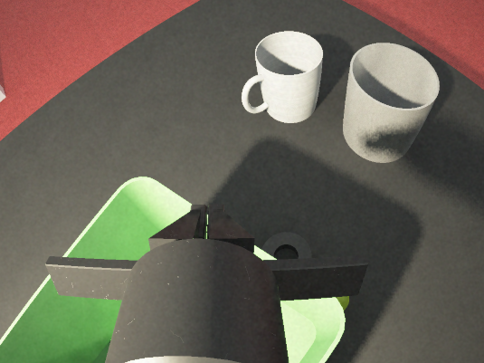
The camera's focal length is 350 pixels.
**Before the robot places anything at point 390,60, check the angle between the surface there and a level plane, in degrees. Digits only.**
89

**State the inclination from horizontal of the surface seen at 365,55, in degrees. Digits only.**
89

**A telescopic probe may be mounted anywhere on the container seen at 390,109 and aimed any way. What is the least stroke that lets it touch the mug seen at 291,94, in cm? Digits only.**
4.2

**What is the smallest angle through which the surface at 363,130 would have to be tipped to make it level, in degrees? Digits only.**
88

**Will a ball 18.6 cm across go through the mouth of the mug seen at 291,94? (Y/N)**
N

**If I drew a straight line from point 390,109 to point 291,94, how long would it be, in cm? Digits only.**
15.0

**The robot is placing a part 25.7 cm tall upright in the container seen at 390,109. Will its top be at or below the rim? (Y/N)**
N

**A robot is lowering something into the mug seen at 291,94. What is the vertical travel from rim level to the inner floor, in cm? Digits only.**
11.1

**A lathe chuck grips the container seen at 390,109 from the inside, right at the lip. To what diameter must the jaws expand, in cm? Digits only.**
11.8

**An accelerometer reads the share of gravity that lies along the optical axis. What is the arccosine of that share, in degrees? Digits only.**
28

